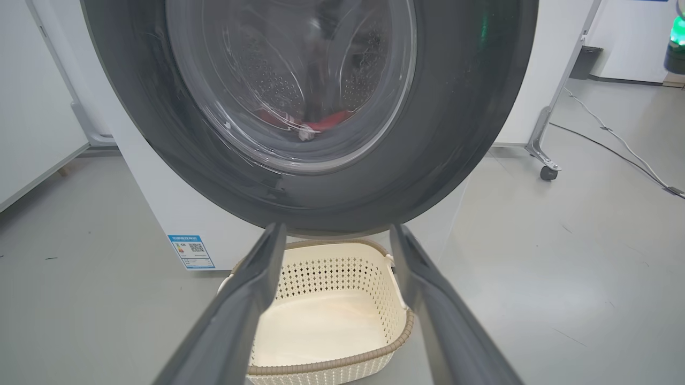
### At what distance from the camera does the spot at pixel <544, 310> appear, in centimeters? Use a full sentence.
The depth of the spot at pixel <544, 310> is 56.5 cm.

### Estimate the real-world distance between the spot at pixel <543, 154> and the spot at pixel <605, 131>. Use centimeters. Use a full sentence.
The spot at pixel <543, 154> and the spot at pixel <605, 131> are 85.0 cm apart.

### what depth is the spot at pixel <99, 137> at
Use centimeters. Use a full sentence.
Seen from the camera, the spot at pixel <99, 137> lies at a depth of 106.1 cm.

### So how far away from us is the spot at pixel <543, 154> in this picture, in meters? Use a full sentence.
The distance from the camera to the spot at pixel <543, 154> is 1.041 m.

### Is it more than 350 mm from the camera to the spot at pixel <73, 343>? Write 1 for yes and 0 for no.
1

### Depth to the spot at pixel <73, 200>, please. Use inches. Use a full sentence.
The z-distance from the camera to the spot at pixel <73, 200> is 33.4 in.

